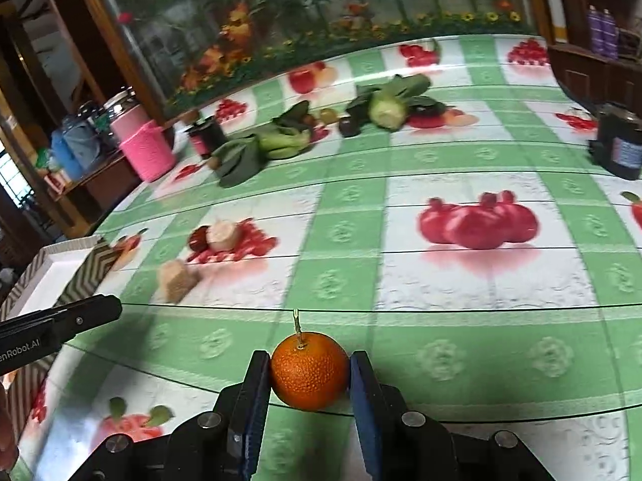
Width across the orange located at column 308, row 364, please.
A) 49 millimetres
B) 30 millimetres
B
